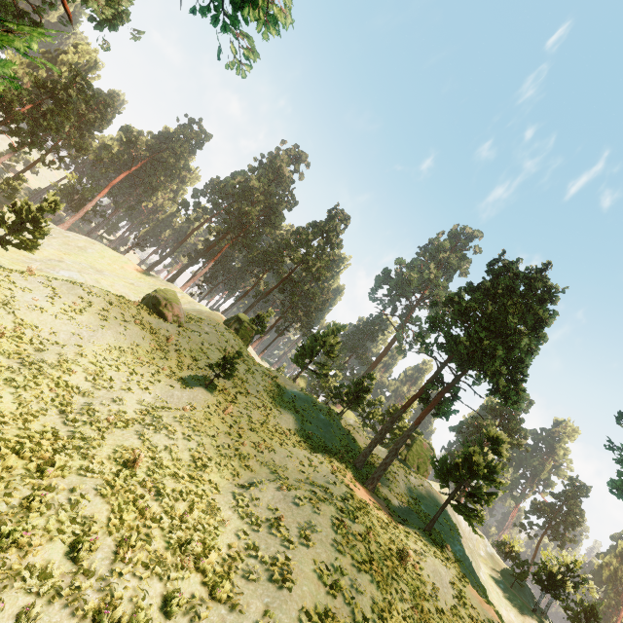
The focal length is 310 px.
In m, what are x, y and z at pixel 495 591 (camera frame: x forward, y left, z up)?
(31.30, -18.53, -28.12)

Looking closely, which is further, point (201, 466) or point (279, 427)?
point (279, 427)

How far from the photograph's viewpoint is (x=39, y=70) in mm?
62375

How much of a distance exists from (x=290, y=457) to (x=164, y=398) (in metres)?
8.74

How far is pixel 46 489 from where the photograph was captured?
9.98 metres

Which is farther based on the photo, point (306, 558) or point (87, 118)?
point (87, 118)

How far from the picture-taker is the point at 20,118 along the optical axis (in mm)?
37812

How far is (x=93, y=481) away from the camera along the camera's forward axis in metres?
11.4

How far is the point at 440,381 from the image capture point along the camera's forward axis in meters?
27.6

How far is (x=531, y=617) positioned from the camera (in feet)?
99.6

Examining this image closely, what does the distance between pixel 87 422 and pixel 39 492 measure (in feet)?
19.3

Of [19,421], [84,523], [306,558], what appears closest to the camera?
[84,523]

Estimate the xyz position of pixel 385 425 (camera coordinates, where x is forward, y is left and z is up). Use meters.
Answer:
(26.97, -6.45, -9.90)

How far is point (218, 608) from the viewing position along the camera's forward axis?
9203mm

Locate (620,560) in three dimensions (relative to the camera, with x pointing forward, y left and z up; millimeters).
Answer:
(65562, -65050, -52348)

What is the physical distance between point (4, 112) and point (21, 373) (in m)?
43.1

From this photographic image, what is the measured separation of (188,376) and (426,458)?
92.8ft

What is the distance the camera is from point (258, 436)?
67.3ft

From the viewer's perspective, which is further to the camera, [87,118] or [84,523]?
[87,118]

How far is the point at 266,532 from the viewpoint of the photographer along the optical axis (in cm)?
1280

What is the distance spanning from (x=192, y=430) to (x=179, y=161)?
65.4 metres

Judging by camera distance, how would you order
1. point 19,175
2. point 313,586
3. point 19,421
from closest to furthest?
point 313,586 < point 19,421 < point 19,175

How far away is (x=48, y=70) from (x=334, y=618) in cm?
9752
